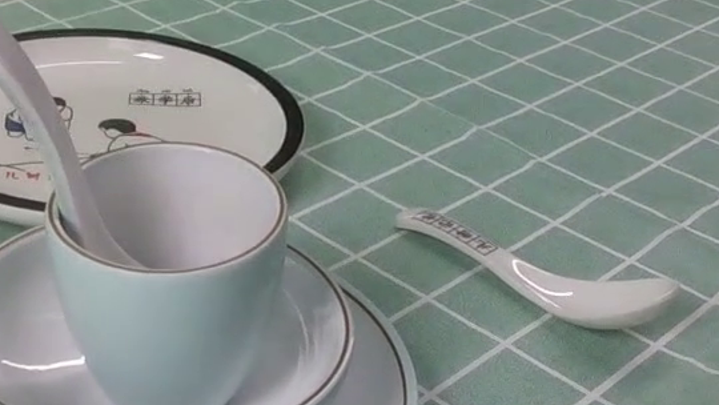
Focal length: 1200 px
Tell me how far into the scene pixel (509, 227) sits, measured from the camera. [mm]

552 millimetres

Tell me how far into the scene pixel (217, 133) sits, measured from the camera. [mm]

582 millimetres

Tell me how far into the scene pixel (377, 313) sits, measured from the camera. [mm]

445 millimetres

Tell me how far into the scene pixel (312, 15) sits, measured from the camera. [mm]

747 millimetres

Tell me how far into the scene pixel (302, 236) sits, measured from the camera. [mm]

523 millimetres

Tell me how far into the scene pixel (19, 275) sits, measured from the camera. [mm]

399 millimetres

